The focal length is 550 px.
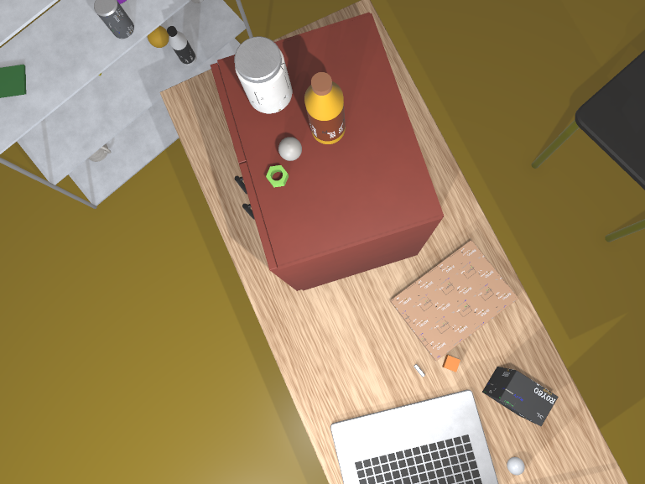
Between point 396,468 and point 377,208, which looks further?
point 396,468

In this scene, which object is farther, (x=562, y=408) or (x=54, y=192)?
(x=54, y=192)

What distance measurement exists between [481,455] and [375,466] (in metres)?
0.239

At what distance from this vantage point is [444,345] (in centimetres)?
123.8

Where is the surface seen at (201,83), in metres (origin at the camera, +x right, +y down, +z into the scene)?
(-0.314, -0.413, 1.424)

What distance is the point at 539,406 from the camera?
107.8cm

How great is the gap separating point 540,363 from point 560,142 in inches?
34.29

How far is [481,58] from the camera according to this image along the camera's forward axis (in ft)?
7.104

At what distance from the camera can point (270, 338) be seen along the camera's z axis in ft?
4.255

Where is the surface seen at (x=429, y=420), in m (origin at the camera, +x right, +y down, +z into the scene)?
(0.241, 0.404, 1.229)

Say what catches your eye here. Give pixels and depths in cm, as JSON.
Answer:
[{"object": "box", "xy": [520, 394], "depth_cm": 108.5}, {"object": "nut", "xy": [277, 169], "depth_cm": 92.9}, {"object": "jar", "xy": [263, 75], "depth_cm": 83.6}, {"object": "ball", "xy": [516, 465], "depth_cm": 117.7}]

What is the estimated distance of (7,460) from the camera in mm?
2015

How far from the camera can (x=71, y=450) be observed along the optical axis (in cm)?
200.6

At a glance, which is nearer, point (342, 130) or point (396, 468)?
point (342, 130)

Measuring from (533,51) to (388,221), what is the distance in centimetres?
161.0

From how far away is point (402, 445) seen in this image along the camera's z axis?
122.3cm

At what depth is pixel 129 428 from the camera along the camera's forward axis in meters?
2.006

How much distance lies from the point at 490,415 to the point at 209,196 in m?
0.848
